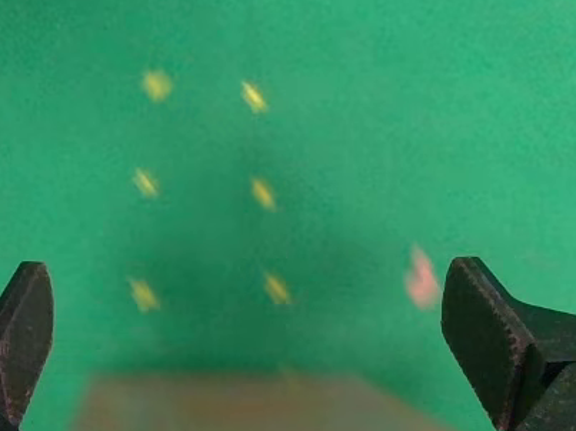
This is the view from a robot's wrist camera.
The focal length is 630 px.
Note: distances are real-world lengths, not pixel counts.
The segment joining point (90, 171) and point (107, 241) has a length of 47 mm.
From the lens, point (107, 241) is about 393 mm away.
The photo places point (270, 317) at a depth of 405 mm.
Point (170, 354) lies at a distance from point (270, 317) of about 69 mm.
